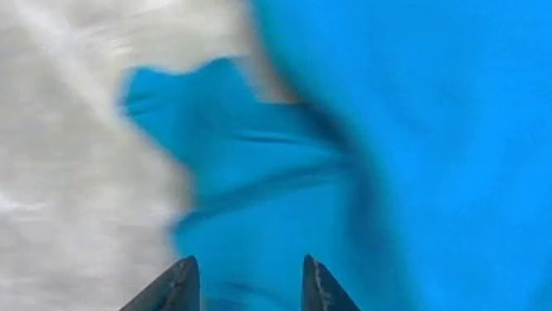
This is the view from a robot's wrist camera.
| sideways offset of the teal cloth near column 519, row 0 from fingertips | Right by 8 cm. |
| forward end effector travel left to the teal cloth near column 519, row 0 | 9 cm. |
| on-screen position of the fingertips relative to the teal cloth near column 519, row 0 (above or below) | Below. |
